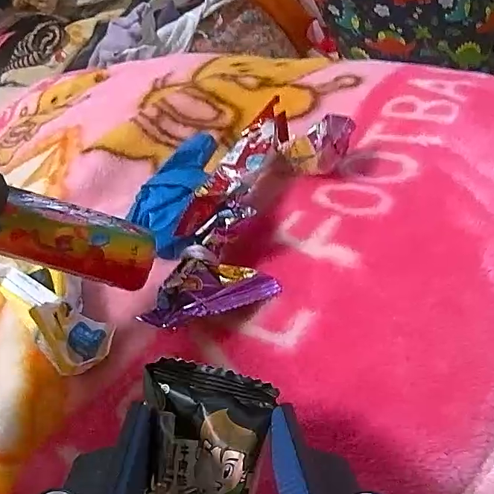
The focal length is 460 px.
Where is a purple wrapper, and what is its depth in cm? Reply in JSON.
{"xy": [199, 287], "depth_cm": 20.0}
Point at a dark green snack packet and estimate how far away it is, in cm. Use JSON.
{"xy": [215, 414], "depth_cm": 11.7}
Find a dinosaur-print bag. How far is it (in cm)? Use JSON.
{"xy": [439, 7], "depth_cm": 76.4}
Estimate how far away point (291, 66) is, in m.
0.329
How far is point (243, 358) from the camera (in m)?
0.192
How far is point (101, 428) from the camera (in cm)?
19.6
